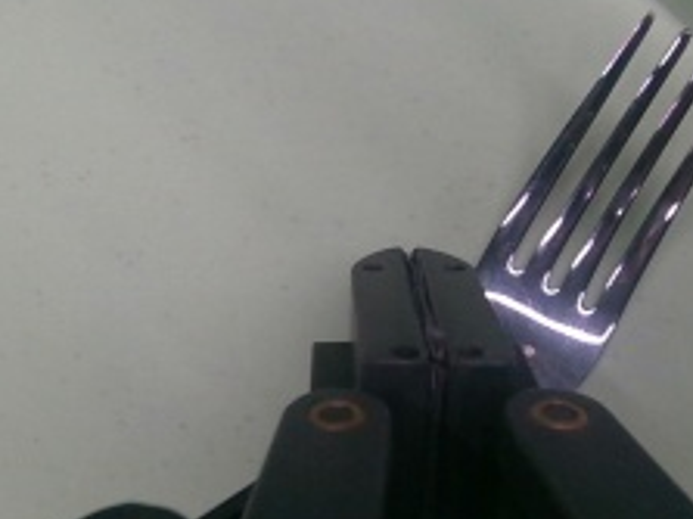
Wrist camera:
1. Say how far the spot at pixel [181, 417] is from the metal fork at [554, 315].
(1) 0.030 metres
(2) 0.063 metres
2
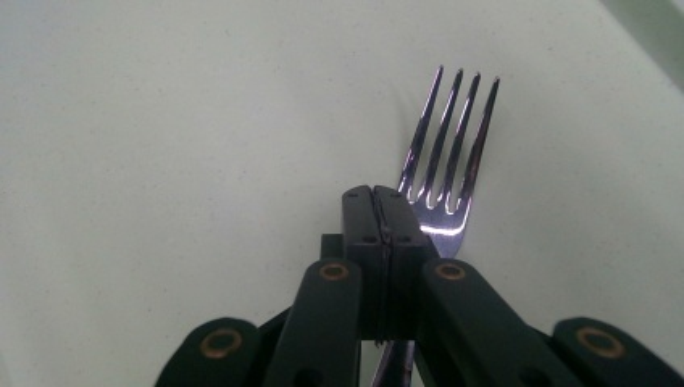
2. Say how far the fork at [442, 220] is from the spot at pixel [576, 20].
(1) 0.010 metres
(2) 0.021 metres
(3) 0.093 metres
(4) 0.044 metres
3
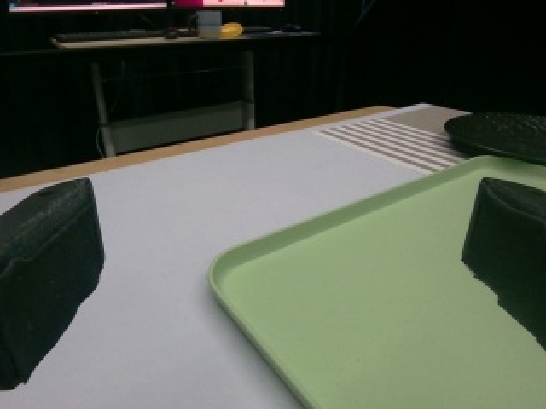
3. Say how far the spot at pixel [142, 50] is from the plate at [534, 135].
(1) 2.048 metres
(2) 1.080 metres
2
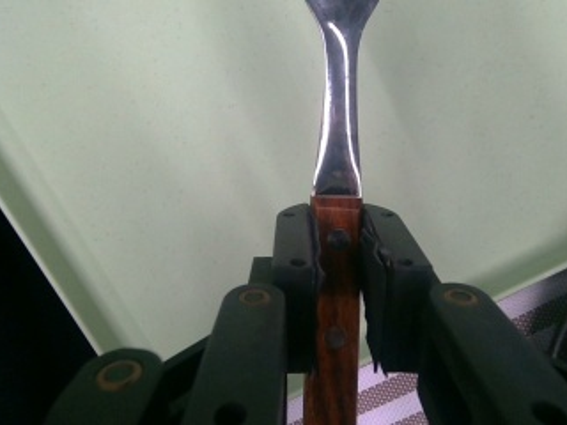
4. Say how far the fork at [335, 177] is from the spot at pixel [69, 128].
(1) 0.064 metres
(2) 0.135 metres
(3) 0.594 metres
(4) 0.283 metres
2
